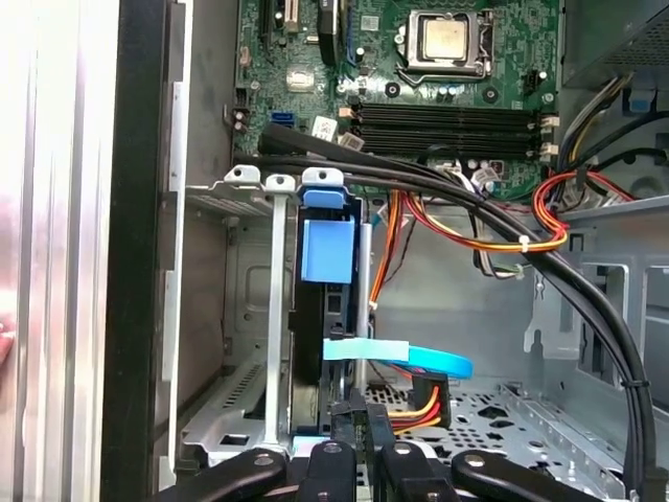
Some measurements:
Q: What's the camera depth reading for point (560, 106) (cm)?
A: 32.3 centimeters
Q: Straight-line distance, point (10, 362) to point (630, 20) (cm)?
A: 50.6 centimeters
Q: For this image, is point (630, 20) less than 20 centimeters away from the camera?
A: no
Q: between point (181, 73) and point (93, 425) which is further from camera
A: point (93, 425)
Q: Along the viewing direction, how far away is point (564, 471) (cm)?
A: 20.7 centimeters
